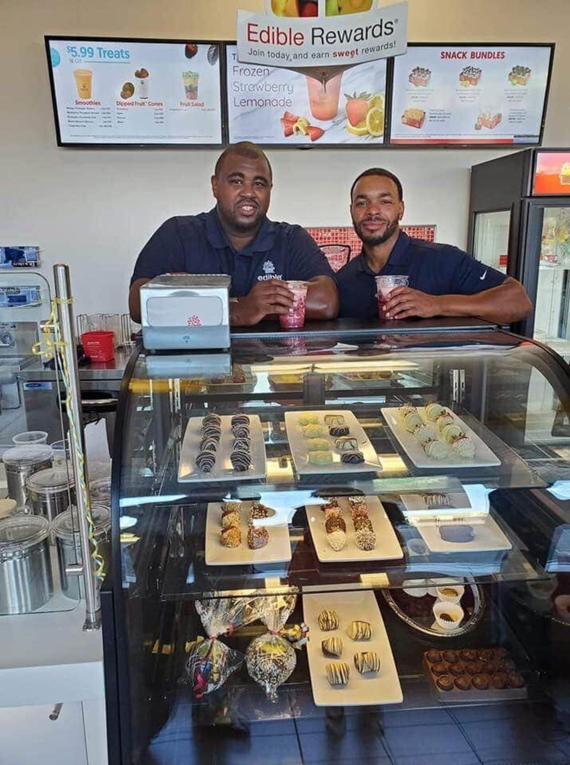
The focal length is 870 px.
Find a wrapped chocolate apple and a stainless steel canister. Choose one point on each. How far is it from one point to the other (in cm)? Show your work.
Wrapped chocolate apple: at (275, 644), depth ≈ 215.0 cm
Stainless steel canister: at (74, 545), depth ≈ 189.6 cm
Gap across the image ≈ 52.6 cm
Depth gap = 215.0 − 189.6 = 25.4 cm
Total distance = √(gap across the image² + depth gap²) = √(52.6² + 25.4²) = 58.4 cm
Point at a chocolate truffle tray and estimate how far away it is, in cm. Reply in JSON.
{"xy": [437, 437], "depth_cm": 198.9}
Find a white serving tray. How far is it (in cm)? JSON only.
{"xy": [376, 643], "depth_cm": 217.7}
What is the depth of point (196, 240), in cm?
295.0
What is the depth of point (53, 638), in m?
1.849
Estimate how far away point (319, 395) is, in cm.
210.7
